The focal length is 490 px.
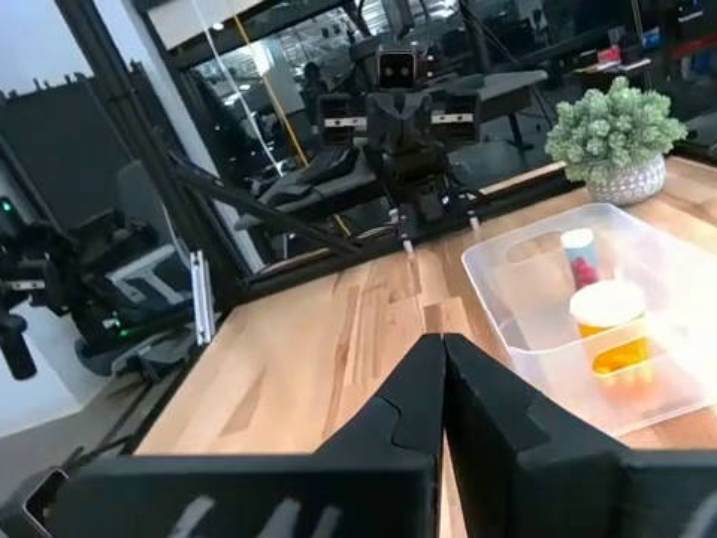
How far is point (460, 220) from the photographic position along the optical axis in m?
0.725

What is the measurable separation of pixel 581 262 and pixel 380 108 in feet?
0.917

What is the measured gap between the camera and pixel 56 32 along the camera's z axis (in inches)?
124.50

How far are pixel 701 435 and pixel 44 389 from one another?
129.76 inches

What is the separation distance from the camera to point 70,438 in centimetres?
262.8

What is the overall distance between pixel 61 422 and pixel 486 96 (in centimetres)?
293.7

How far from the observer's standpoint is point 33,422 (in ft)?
9.620

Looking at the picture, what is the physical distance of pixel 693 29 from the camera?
190.3 centimetres

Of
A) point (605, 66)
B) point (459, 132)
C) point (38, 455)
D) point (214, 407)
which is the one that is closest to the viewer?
point (214, 407)

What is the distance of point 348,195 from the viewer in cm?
110.4

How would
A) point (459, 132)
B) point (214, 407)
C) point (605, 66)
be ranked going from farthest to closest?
point (605, 66), point (459, 132), point (214, 407)

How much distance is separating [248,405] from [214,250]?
1.127 ft

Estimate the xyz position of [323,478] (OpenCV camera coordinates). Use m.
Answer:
(-0.002, 0.015, 0.035)

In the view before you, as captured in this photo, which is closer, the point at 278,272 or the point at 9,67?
the point at 278,272

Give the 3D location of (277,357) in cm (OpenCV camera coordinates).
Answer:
(-9.3, 10.3, 57.3)

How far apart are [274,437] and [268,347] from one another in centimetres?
19.3

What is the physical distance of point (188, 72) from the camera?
366.1 centimetres

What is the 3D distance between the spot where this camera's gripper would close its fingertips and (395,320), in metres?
0.434

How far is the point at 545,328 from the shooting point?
415 mm

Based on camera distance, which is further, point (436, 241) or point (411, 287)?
point (436, 241)

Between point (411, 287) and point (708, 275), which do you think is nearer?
point (708, 275)

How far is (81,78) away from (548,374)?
3.513 meters

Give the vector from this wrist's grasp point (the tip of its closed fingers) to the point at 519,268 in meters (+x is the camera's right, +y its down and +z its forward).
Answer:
(0.130, -0.019, 0.331)

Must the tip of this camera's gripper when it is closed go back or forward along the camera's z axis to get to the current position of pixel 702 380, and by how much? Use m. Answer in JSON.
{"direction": "forward", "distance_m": 0.167}

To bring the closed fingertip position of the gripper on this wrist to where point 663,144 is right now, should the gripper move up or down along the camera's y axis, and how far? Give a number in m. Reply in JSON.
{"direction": "up", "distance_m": 0.159}

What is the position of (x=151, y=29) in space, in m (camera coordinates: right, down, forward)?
(-1.442, -1.683, 3.506)

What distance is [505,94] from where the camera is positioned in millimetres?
1025
